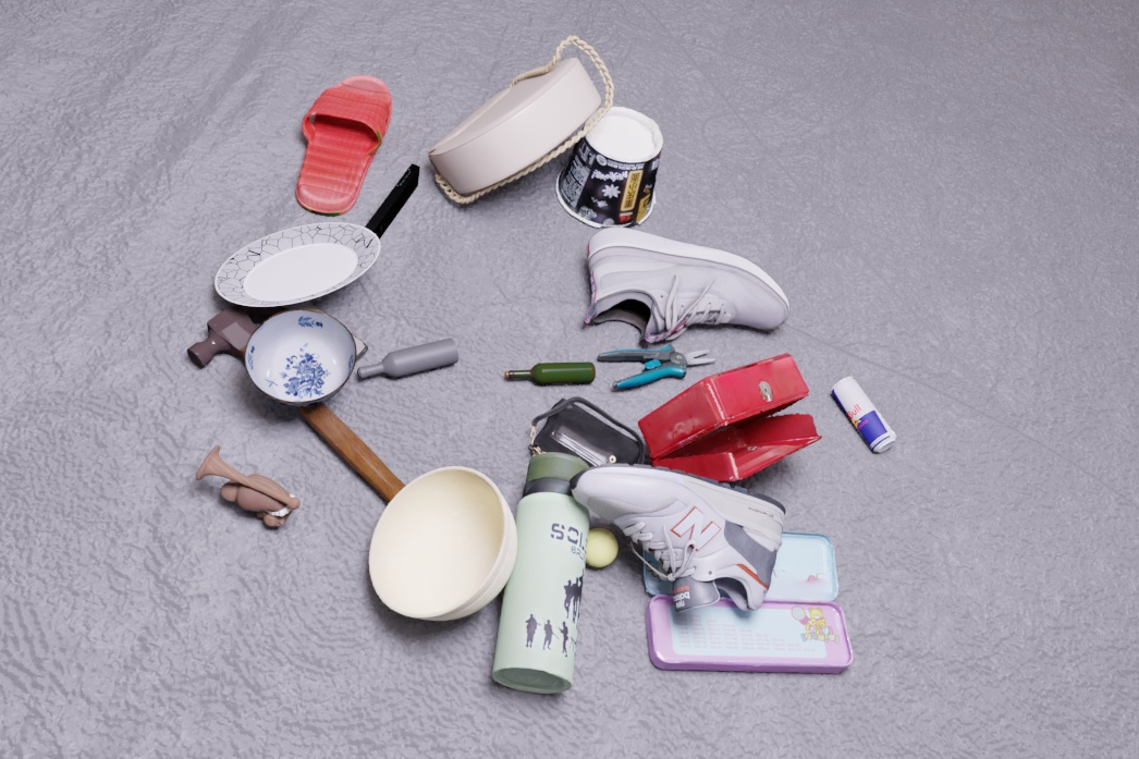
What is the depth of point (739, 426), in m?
1.017
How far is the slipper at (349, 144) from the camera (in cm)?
129.0
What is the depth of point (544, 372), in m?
1.141
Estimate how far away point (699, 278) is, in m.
1.169
